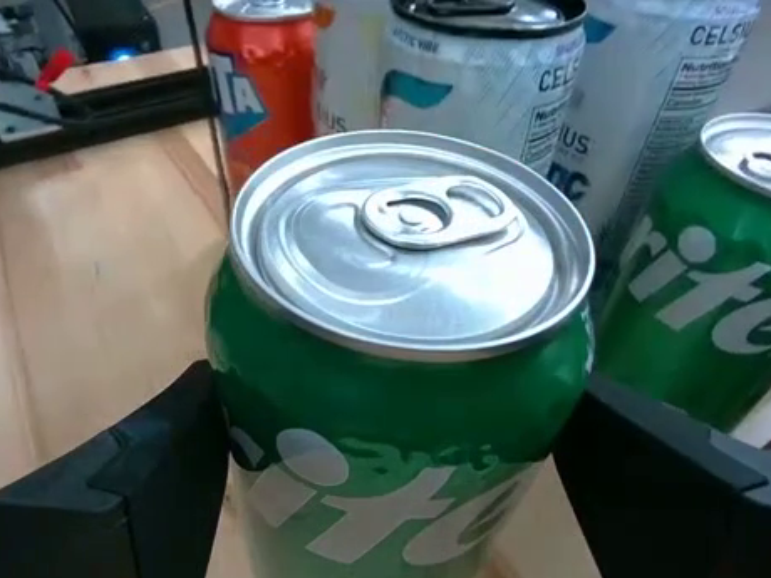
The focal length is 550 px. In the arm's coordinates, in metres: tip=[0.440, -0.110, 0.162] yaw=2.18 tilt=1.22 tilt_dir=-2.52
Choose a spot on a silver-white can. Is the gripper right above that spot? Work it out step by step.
Silver-white can: pixel (481, 59)
Spot straight below the gripper: (405, 390)
Gap right in the picture ≈ 0.022 m
Gap up in the picture ≈ 0.069 m
Picture right, in the arm's axes = (cos(yaw), sin(yaw)) = (cos(2.18), sin(2.18)) = (-0.572, 0.820)
Picture up, in the arm's axes = (-sin(yaw), cos(yaw)) = (-0.820, -0.572)
Move = gap right × picture right + gap up × picture up = 0.022 × (-0.572, 0.820) + 0.069 × (-0.820, -0.572) = (-0.069, -0.021) m
Goal = tip + move = (0.440, -0.110) + (-0.069, -0.021) = (0.371, -0.131) m
Distance to move = √((-0.069)² + (-0.021)²) = 0.072 m
Lined up (within 0.02 m)? 0.072 ≥ 0.02, so no
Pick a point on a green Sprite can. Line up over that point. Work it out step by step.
Green Sprite can: pixel (399, 327)
Spot straight below the gripper: (405, 390)
Gap right in the picture ≈ -0.004 m
Gap up in the picture ≈ -0.019 m, after correcting for the viewing angle (in raw pixels, the point is above the landing spot)
Picture right, in the arm's axes = (cos(yaw), sin(yaw)) = (cos(2.18), sin(2.18)) = (-0.572, 0.820)
Picture up, in the arm's axes = (-sin(yaw), cos(yaw)) = (-0.820, -0.572)
Move = gap right × picture right + gap up × picture up = -0.004 × (-0.572, 0.820) + (-0.019) × (-0.820, -0.572) = (0.018, 0.008) m
Goal = tip + move = (0.440, -0.110) + (0.018, 0.008) = (0.458, -0.102) m
Distance to move = √(0.018² + 0.008²) = 0.01970 m
Already lined up (within 0.02 m)? 0.01970 < 0.02, so yes
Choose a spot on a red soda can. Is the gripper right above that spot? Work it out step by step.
Red soda can: pixel (262, 30)
Spot straight below the gripper: (405, 390)
Gap right in the picture ≈ -0.051 m
Gap up in the picture ≈ 0.188 m
Picture right, in the arm's axes = (cos(yaw), sin(yaw)) = (cos(2.18), sin(2.18)) = (-0.572, 0.820)
Picture up, in the arm's axes = (-sin(yaw), cos(yaw)) = (-0.820, -0.572)
Move = gap right × picture right + gap up × picture up = -0.051 × (-0.572, 0.820) + 0.188 × (-0.820, -0.572) = (-0.125, -0.149) m
Goal = tip + move = (0.440, -0.110) + (-0.125, -0.149) = (0.315, -0.259) m
Distance to move = √((-0.125)² + (-0.149)²) = 0.194 m
Lined up (within 0.02 m)? 0.194 ≥ 0.02, so no
